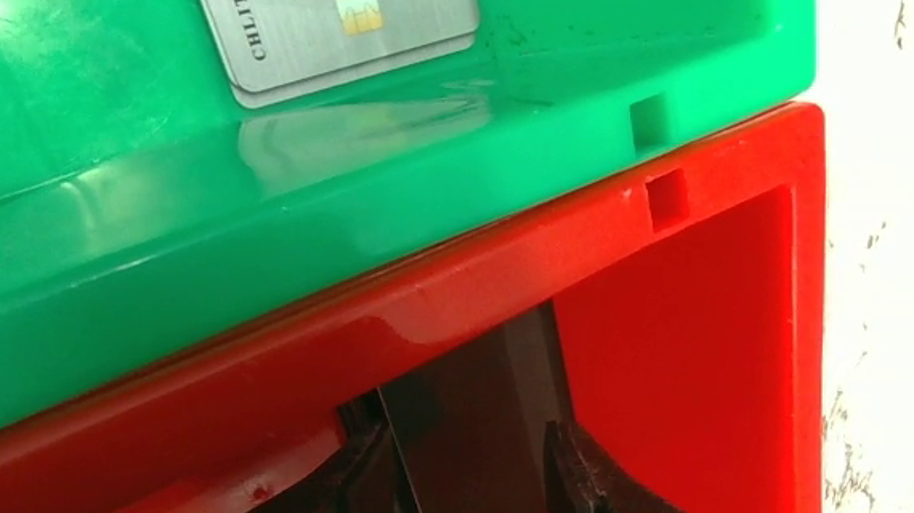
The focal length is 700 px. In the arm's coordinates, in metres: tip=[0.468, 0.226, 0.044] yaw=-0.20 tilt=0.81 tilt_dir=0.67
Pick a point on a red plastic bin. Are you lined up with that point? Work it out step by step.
Red plastic bin: at (685, 359)
Where the gripper would land if lowered straight down: (440, 414)
Gap right in the image: about 0.031 m
Gap up in the image: about 0.019 m
Image right, in the arm's axes = (cos(yaw), sin(yaw)) = (cos(-0.20), sin(-0.20)) = (0.980, -0.199)
Image up, in the arm's axes = (-sin(yaw), cos(yaw)) = (0.199, 0.980)
Move = gap right * image right + gap up * image up = 0.031 * (0.980, -0.199) + 0.019 * (0.199, 0.980) = (0.034, 0.012) m
New position = tip + move = (0.468, 0.226) + (0.034, 0.012) = (0.502, 0.238) m
Length of the move = sqrt(0.034^2 + 0.012^2) = 0.036 m
Lined up (within 0.02 m)? 0.036 >= 0.02, so no
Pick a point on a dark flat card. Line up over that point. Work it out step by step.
Dark flat card: at (525, 359)
Where the gripper would land if lowered straight down: (440, 414)
Gap right in the image: about 0.024 m
Gap up in the image: about 0.009 m
Image right, in the arm's axes = (cos(yaw), sin(yaw)) = (cos(-0.20), sin(-0.20)) = (0.980, -0.199)
Image up, in the arm's axes = (-sin(yaw), cos(yaw)) = (0.199, 0.980)
Move = gap right * image right + gap up * image up = 0.024 * (0.980, -0.199) + 0.009 * (0.199, 0.980) = (0.025, 0.004) m
New position = tip + move = (0.468, 0.226) + (0.025, 0.004) = (0.493, 0.230) m
Length of the move = sqrt(0.025^2 + 0.004^2) = 0.025 m
Already lined up (within 0.02 m)? 0.025 >= 0.02, so no
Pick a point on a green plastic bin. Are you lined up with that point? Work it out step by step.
Green plastic bin: at (60, 279)
Where the gripper would land if lowered straight down: (440, 414)
Gap right in the image: about -0.071 m
Gap up in the image: about 0.049 m
Image right, in the arm's axes = (cos(yaw), sin(yaw)) = (cos(-0.20), sin(-0.20)) = (0.980, -0.199)
Image up, in the arm's axes = (-sin(yaw), cos(yaw)) = (0.199, 0.980)
Move = gap right * image right + gap up * image up = -0.071 * (0.980, -0.199) + 0.049 * (0.199, 0.980) = (-0.060, 0.062) m
New position = tip + move = (0.468, 0.226) + (-0.060, 0.062) = (0.408, 0.288) m
Length of the move = sqrt((-0.060)^2 + 0.062^2) = 0.086 m
Lined up (within 0.02 m)? 0.086 >= 0.02, so no
